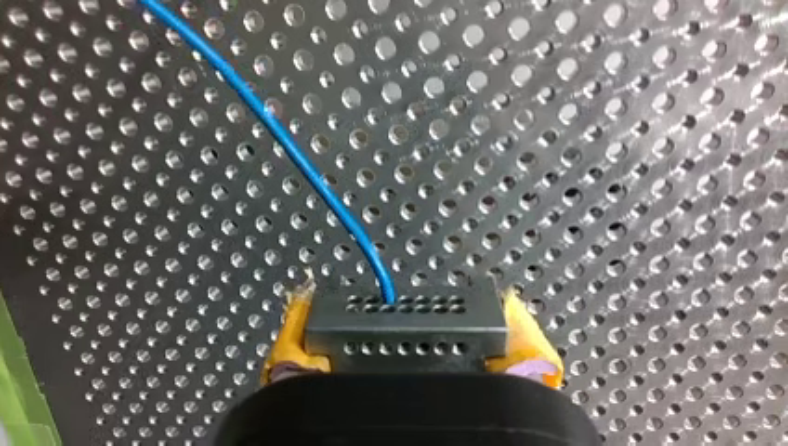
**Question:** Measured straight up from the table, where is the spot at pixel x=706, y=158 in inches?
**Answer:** 0.0

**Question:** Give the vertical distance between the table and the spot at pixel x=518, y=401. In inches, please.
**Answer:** 7.8

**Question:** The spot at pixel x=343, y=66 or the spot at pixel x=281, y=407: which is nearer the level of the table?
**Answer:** spot at pixel x=343, y=66

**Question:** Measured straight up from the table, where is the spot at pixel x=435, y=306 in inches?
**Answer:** 6.1

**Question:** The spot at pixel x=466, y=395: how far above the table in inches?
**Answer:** 7.8

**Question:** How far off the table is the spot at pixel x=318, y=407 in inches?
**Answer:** 8.0

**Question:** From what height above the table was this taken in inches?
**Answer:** 10.6

